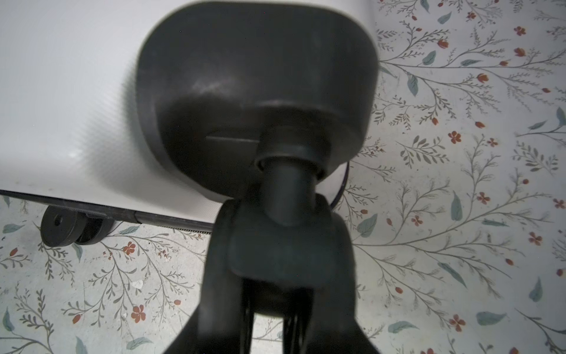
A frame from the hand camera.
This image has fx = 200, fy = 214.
Prompt: Report the depth value at the black wheel at column 59, row 227. I need it in cm. Number only.
Response: 22.9

Prompt: Report the depth value at the surface at column 114, row 105. I need it in cm. Number only.
Response: 6.5

Prompt: Report the depth value at the surface at column 72, row 19. I need it in cm. Number only.
Response: 6.3

Prompt: Report the depth value at the surface at column 421, row 290. I need it in cm. Number only.
Response: 22.5

